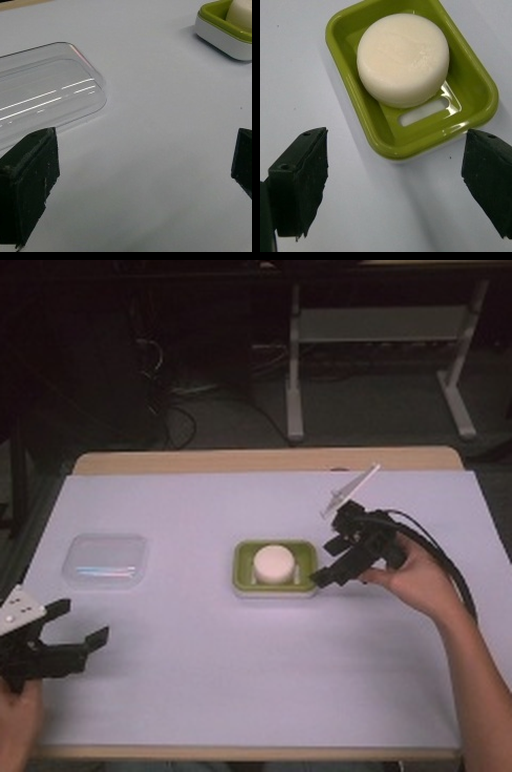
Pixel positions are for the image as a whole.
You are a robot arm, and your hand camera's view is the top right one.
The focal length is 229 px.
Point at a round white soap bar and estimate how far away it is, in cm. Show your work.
Pixel: (403, 59)
Endpoints: (357, 60), (449, 60)
Size in the image = 449 - 357 = 92 px
Real size ≈ 6.3 cm
Distance = focal length * real size / size in the image = 229 * 6.3 / 92 = 15.7 cm
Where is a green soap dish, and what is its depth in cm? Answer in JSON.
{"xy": [477, 89], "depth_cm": 15.9}
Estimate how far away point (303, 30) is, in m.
0.229
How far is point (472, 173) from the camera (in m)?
0.093
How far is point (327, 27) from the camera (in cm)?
18.1
